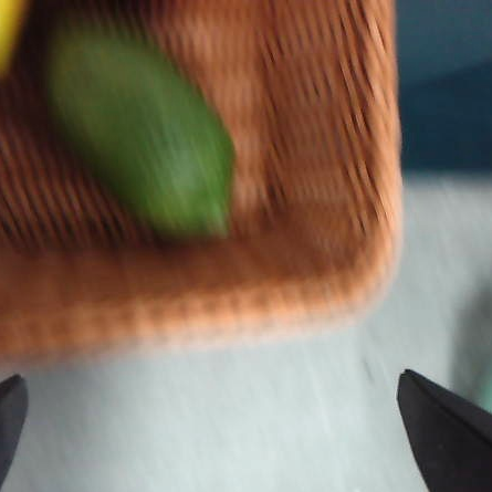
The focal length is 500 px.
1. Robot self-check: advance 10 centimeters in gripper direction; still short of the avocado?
No
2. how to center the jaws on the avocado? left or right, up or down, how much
Left: 2.6 centimeters, up: 5.5 centimeters
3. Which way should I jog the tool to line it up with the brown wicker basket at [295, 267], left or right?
Right
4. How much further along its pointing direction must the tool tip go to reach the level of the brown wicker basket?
9.0 centimeters
